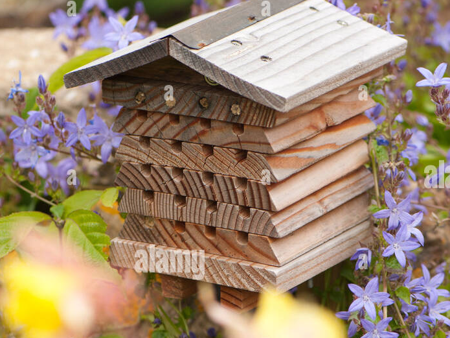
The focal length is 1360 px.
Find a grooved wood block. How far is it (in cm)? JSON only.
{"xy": [237, 266], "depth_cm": 78.5}
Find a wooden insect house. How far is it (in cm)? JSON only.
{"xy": [246, 144], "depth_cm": 76.8}
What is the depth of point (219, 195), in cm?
79.1
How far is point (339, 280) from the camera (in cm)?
89.4
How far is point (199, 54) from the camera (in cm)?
74.4
